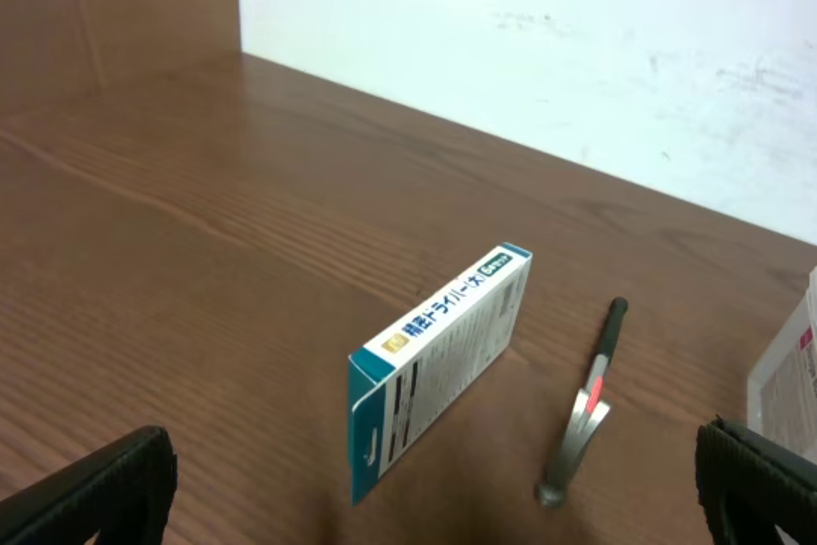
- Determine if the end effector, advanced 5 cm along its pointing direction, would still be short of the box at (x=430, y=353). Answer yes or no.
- Yes.
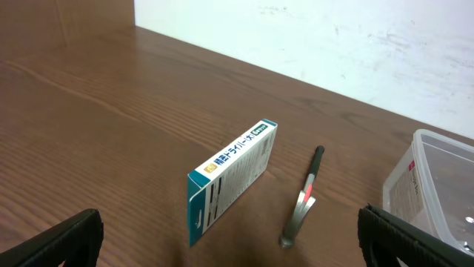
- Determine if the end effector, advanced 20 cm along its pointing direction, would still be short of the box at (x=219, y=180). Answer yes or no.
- No.
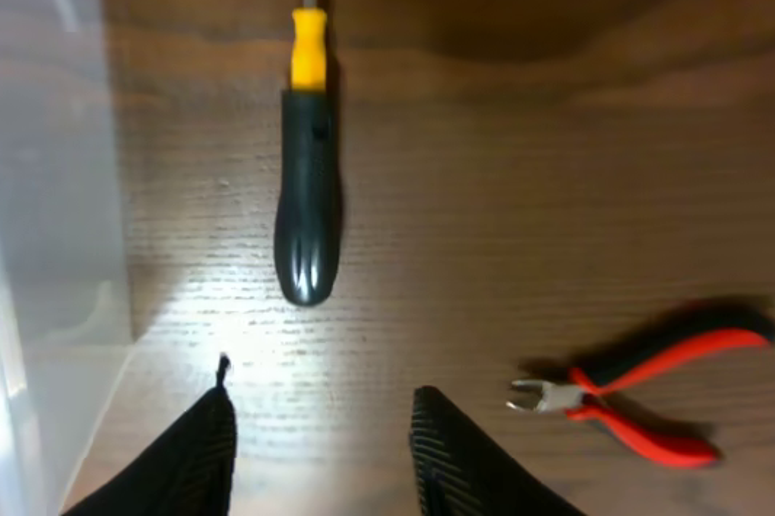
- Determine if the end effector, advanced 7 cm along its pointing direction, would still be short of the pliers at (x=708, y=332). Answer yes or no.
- Yes.
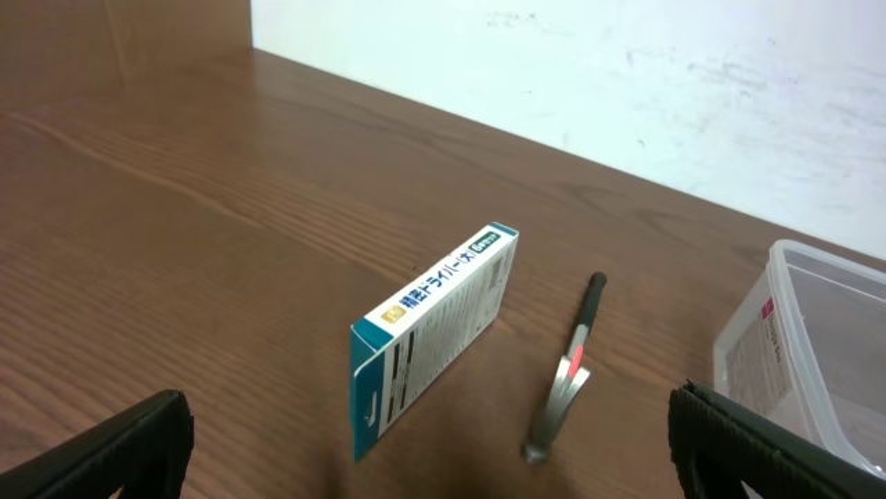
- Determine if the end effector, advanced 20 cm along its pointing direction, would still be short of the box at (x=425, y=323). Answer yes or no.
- No.
